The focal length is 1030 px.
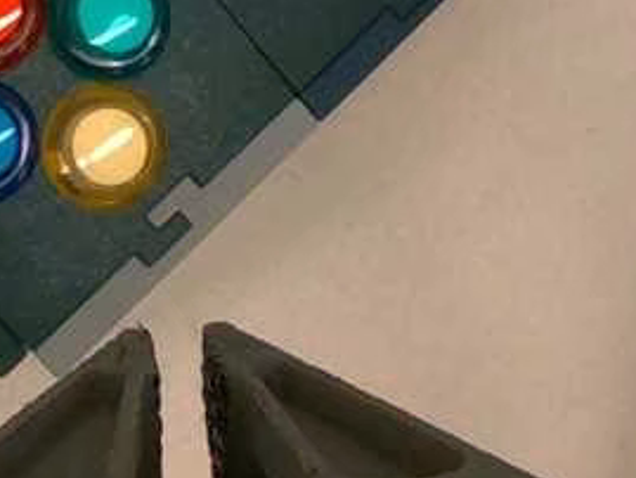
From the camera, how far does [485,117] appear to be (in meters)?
0.407

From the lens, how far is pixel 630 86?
0.433m

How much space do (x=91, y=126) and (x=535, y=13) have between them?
0.219 metres

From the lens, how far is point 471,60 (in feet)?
1.322

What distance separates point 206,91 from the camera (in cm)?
27.5

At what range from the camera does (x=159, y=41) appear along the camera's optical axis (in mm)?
265

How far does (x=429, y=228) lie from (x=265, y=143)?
131mm

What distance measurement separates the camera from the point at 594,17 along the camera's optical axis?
1.392 ft

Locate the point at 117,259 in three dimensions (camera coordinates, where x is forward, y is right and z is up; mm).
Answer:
(268, -54, -5)

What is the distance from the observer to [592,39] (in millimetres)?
424

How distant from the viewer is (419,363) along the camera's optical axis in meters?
0.403

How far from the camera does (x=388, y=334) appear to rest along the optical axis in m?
0.397

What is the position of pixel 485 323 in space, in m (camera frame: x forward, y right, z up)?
(0.414, 0.061, -0.032)

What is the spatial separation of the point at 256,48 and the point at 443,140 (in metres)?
0.136

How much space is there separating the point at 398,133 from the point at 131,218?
15.0 centimetres

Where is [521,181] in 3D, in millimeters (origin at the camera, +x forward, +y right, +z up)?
(416, 75, 23)
